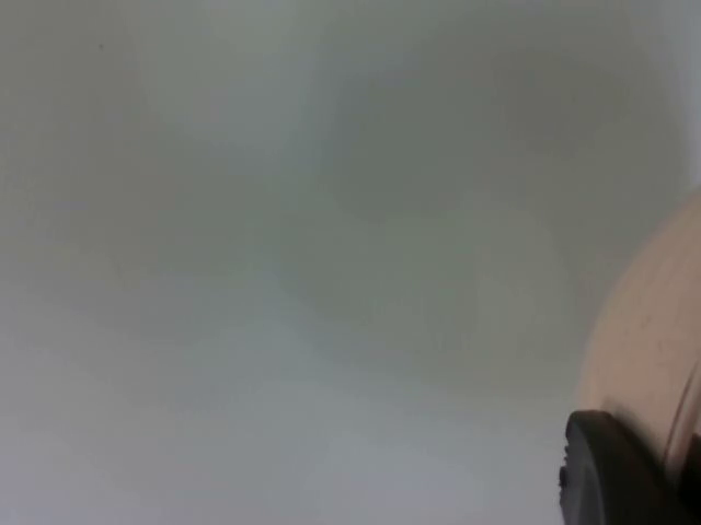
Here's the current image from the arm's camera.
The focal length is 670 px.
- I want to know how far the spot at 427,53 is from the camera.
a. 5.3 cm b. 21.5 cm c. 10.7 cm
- b. 21.5 cm
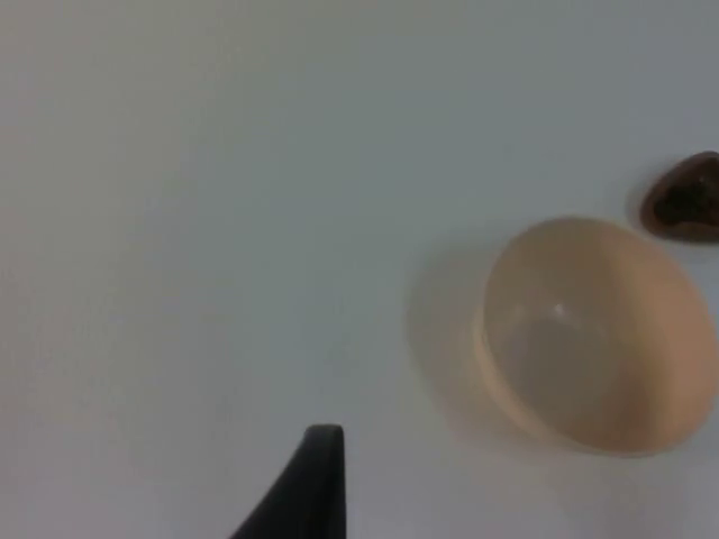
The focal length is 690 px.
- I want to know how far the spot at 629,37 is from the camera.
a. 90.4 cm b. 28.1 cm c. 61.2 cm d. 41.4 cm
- c. 61.2 cm
